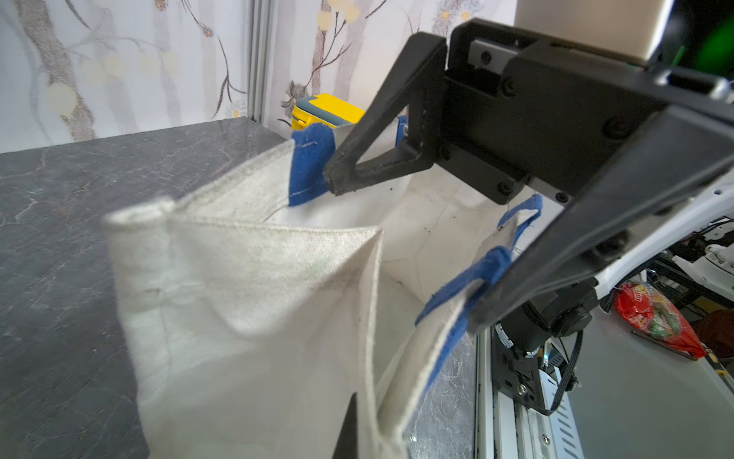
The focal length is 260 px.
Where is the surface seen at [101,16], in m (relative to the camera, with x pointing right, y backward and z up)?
(-0.418, -0.393, 0.302)

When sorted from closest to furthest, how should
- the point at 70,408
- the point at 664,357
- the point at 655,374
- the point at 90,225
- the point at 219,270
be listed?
the point at 219,270, the point at 70,408, the point at 90,225, the point at 655,374, the point at 664,357

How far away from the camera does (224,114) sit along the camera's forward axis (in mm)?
633

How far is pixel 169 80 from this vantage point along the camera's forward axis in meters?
0.50

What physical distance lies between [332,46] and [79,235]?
56.2 cm

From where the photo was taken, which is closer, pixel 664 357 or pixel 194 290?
pixel 194 290

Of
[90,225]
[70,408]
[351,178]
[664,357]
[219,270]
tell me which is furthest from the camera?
[664,357]

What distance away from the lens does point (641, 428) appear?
0.37 meters

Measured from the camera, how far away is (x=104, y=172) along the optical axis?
1.266ft

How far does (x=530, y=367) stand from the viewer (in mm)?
366

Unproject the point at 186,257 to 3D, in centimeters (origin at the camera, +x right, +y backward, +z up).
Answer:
(-5.6, -7.6, -0.9)

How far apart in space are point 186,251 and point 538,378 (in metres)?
0.45

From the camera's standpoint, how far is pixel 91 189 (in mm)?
355

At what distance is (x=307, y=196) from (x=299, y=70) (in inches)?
24.91

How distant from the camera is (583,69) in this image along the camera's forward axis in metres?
0.09

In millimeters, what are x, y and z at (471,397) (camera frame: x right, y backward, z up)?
(123, -321, -201)

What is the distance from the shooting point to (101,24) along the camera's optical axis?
1.302 feet

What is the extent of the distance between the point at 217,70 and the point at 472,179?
2.202 ft

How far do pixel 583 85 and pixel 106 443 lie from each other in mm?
355

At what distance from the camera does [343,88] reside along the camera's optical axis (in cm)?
63.9

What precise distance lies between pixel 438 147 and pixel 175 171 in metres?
0.48

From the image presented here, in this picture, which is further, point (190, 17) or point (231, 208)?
point (190, 17)

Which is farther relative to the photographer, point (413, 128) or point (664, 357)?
point (664, 357)
